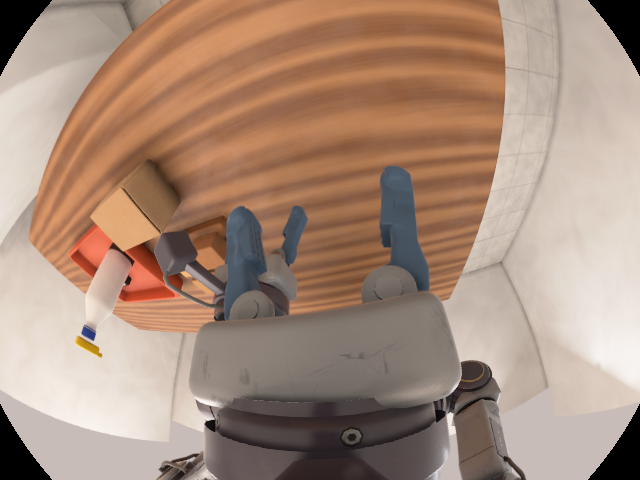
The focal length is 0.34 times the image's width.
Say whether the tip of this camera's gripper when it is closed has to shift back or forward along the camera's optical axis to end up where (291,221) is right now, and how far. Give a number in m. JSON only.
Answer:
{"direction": "forward", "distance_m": 0.109}

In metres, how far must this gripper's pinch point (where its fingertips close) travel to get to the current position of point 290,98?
0.154

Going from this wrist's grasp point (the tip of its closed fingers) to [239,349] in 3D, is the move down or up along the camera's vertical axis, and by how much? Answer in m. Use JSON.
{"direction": "down", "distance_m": 0.051}

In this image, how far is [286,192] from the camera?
0.958 feet

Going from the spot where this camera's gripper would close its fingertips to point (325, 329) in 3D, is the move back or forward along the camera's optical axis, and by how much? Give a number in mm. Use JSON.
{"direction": "back", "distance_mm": 74}

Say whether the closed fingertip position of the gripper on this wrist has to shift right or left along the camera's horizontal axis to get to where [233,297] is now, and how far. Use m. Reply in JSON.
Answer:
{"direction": "left", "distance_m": 0.033}

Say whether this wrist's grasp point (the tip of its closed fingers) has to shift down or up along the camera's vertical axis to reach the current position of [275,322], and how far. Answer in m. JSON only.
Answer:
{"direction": "down", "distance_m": 0.044}

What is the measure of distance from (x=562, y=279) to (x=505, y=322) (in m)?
0.788

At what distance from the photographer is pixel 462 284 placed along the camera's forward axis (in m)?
1.975

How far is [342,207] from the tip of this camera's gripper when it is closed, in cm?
20.0

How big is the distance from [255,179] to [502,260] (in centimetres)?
278.2

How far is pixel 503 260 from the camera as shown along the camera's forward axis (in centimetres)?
188.3

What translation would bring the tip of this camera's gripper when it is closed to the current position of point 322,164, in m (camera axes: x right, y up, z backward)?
(0.006, 0.072, -0.142)

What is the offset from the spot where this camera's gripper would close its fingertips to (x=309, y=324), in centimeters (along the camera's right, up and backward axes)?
(0.0, -4.3, 7.2)

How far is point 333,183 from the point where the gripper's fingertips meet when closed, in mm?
173

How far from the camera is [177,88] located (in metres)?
0.167

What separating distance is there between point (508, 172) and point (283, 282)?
1747 mm

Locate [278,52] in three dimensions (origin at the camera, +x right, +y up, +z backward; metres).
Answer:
(-0.042, 0.189, -0.158)

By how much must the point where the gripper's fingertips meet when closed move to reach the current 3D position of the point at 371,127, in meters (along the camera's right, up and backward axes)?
(0.063, 0.109, -0.105)

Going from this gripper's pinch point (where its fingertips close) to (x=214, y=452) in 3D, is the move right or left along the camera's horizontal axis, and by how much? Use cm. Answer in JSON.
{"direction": "left", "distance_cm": 1.9}
